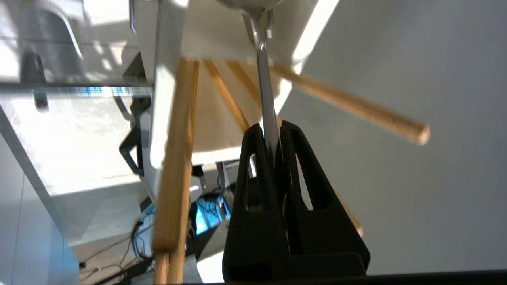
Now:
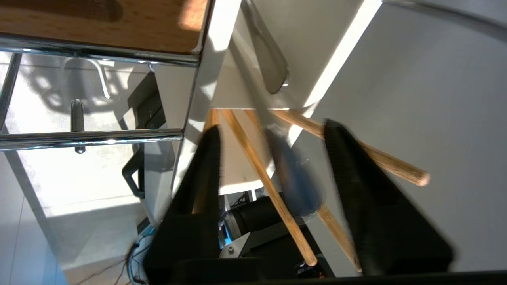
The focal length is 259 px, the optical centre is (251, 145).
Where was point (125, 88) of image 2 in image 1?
[119, 63]
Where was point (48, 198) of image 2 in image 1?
[49, 177]
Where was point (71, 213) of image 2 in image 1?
[73, 192]
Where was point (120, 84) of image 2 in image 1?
[114, 59]
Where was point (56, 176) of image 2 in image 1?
[55, 155]
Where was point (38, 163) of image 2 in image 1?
[36, 142]
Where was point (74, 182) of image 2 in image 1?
[74, 161]
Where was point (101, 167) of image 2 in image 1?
[100, 146]
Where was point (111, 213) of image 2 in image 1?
[114, 191]
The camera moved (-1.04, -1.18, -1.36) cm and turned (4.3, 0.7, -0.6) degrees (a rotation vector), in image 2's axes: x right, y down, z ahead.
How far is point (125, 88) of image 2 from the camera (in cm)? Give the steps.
In image 1: (119, 63)
Lens distortion: small
With the camera's turn undone = (119, 63) rotated by (-4.3, -0.7, 0.6) degrees = (119, 82)
Disparity in x = 119 - 125 = -6 px, too small to triangulate
Depth ≈ 70.3 cm
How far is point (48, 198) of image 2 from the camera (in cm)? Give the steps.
In image 1: (49, 177)
Lens distortion: small
With the camera's turn undone = (49, 177) rotated by (-4.3, -0.7, 0.6) degrees = (41, 195)
Disparity in x = 41 - 48 = -7 px, too small to triangulate
Depth ≈ 87.2 cm
